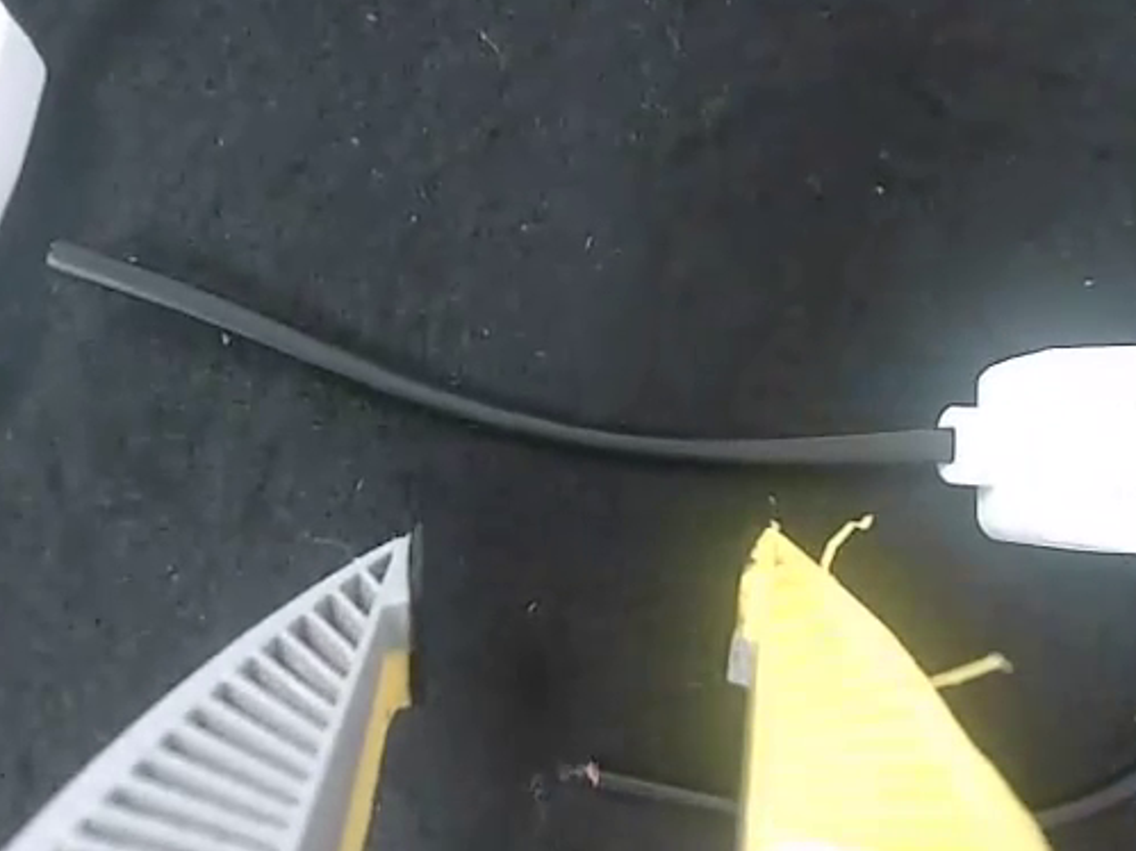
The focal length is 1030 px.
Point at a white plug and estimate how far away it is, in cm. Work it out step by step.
Position in the image: (1134, 449)
Edges: (1109, 346), (1109, 549)
Size in the image = 549 - 346 = 203 px
True size ≈ 2.9 cm
Depth = focal length * true size / size in the image = 1030 * 2.9 / 203 = 14.7 cm
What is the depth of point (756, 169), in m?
0.170
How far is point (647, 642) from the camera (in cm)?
15.6
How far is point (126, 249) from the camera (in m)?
0.156
